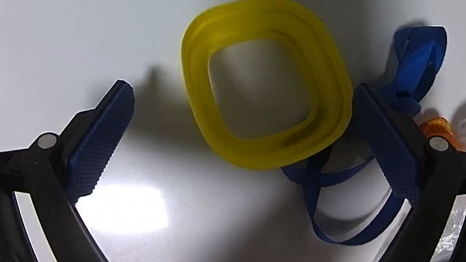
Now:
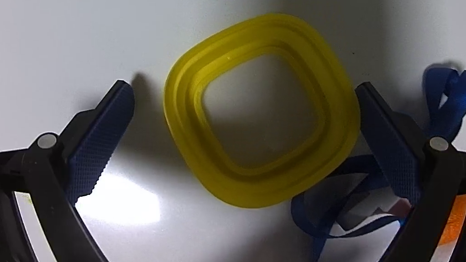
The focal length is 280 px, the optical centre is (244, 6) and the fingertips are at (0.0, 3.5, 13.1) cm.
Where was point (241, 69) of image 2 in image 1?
[238, 47]
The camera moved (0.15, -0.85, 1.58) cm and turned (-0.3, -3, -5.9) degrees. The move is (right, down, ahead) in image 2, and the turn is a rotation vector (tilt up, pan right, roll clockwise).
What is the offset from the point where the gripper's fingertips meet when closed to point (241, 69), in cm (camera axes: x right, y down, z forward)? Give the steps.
Same point in image 1: (238, 47)
Lens distortion: small
With the camera's turn undone = (238, 47) rotated by (0.3, 3, 5.9) degrees = (249, 45)
Disparity in y = 45 − 69 = -24 px
Pixels from centre = 45 − 6 = 39 px
Depth = (focal length × move down − pixels from centre × move ahead) / disparity = (280 × (-0.85) − 39 × 1.58) / (-24) = (-238 − 61.62) / (-24) = -299.62 / (-24) = 12.5 cm
Right of the camera = (x − centre x) × depth / focal length = (241 − 244) × 12.5 / 280 = -0.1 cm
Down from the camera = (y − centre y) × depth / focal length = (69 − 6) × 12.5 / 280 = 2.8 cm
Offset = (right, down, depth) − fingertips = (-0.1, 2.8, 12.5) − (0.0, 3.5, 13.1) = (-0.1, -0.7, -0.6) cm
Would the fingertips close on that exact spot? yes
